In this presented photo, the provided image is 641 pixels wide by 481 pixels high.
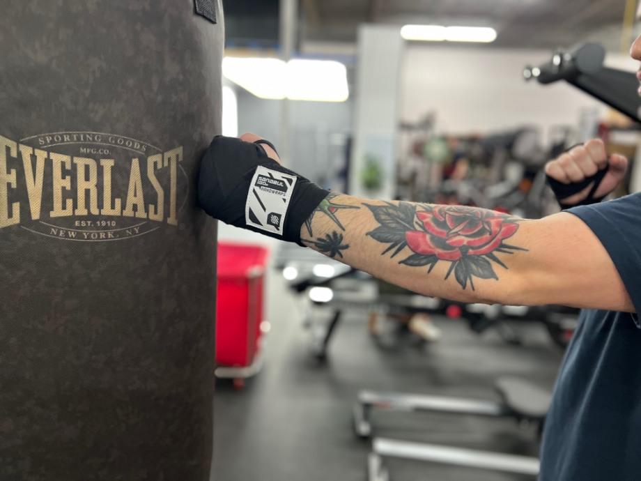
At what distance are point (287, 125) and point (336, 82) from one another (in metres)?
1.47

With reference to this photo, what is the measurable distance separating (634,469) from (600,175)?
0.56 m

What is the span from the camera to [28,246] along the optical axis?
0.61 m

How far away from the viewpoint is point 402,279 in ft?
2.08

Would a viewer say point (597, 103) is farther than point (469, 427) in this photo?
Yes

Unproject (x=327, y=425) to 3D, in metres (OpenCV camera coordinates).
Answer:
(0.04, 0.98, 2.61)

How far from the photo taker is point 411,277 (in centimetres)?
63

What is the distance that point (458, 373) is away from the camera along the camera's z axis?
11.0 feet

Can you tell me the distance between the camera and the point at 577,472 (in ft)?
2.56

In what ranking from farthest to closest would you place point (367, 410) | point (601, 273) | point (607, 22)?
1. point (607, 22)
2. point (367, 410)
3. point (601, 273)

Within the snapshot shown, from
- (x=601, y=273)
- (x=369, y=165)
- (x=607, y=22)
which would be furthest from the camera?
(x=607, y=22)

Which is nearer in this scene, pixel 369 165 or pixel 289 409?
pixel 289 409

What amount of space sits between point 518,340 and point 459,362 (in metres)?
0.76

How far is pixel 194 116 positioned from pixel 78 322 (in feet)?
1.04

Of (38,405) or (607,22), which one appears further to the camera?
(607,22)

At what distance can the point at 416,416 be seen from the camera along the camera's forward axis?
9.15 feet

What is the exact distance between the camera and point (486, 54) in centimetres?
986

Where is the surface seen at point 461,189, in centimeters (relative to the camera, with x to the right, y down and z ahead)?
(194, -71, 679)

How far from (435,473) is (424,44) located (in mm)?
9182

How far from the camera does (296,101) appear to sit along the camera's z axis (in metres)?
9.36

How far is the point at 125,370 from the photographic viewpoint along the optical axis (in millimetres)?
674

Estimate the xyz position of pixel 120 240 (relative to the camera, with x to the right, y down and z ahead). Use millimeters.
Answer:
(-260, 0, 641)

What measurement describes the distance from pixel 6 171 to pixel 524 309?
3135 millimetres
